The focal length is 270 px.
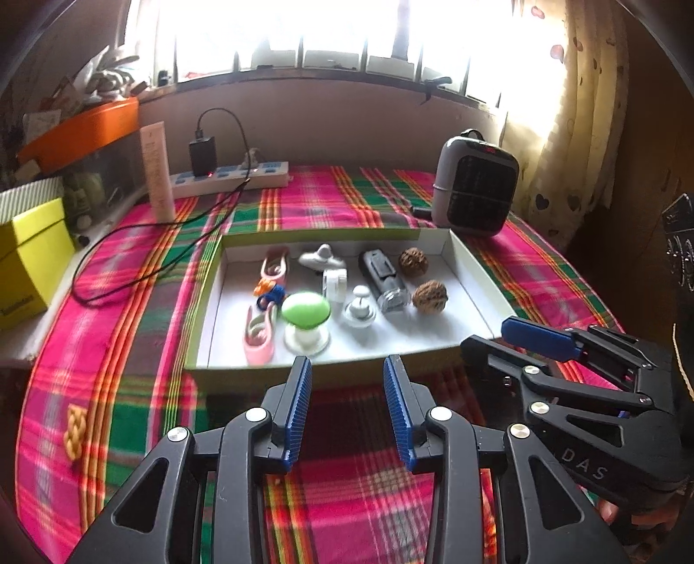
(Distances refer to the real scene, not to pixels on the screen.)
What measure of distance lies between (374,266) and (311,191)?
0.229 meters

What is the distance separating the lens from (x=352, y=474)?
0.130 m

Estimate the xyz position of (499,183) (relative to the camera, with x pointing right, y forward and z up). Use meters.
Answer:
(0.199, 0.284, 0.144)

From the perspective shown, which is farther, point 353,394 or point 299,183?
point 299,183

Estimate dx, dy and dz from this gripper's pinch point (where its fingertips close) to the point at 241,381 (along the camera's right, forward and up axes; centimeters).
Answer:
(-6.2, 1.4, -1.6)

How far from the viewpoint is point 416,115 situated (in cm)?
51.5

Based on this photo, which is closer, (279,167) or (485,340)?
(485,340)

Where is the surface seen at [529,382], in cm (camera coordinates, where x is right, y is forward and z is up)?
(7.6, 8.8, -3.6)

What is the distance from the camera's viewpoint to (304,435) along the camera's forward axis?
14.5cm

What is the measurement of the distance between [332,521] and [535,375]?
0.128m

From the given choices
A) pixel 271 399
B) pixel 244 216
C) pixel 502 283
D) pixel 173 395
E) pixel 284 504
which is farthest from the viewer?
pixel 244 216

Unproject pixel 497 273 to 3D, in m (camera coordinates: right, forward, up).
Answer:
(0.184, 0.289, 0.026)

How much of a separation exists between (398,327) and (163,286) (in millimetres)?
228

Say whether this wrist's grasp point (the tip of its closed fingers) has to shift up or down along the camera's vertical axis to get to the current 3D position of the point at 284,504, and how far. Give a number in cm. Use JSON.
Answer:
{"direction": "down", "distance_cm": 8.2}

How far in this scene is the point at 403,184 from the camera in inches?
18.87

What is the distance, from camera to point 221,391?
152mm

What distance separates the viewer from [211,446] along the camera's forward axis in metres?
0.066

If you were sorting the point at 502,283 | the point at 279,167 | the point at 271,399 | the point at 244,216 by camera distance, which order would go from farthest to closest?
1. the point at 279,167
2. the point at 244,216
3. the point at 502,283
4. the point at 271,399

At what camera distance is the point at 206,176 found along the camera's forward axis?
38.2 cm

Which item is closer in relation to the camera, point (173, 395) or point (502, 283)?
point (173, 395)

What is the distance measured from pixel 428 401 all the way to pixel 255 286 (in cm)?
18.8

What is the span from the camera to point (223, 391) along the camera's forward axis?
15.2cm

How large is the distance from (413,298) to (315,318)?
89 mm

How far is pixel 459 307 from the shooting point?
0.235m

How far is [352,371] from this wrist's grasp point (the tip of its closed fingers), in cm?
2.7

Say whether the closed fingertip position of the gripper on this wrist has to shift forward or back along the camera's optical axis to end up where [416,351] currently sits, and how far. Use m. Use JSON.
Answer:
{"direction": "forward", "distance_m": 0.023}

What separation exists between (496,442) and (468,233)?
12.80 inches
